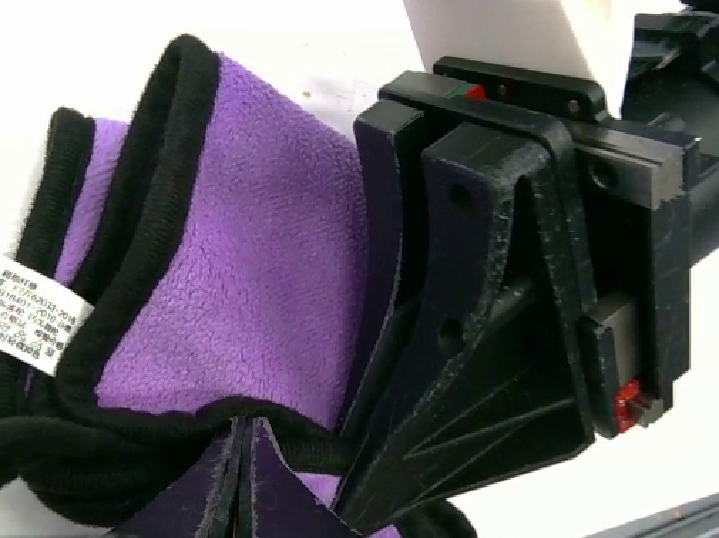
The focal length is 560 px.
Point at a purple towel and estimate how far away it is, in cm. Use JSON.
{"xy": [207, 222], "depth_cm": 14.7}
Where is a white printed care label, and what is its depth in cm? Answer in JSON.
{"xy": [4, 306], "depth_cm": 13.3}
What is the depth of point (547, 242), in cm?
10.4
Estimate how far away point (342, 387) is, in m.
0.170
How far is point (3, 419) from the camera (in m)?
0.122
